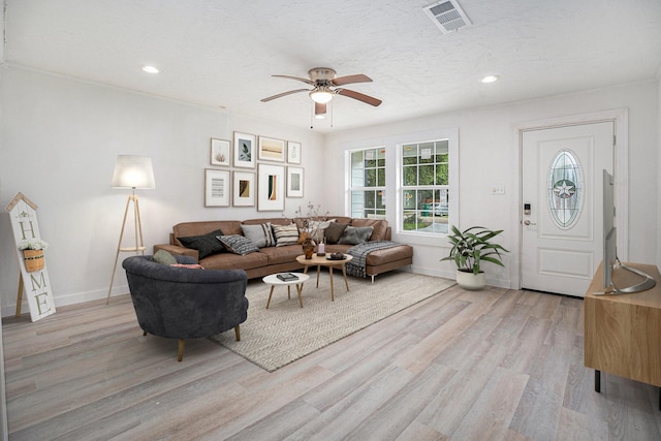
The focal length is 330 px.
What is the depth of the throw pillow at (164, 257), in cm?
267.8
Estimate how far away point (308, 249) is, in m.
4.145
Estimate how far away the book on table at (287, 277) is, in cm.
353.9
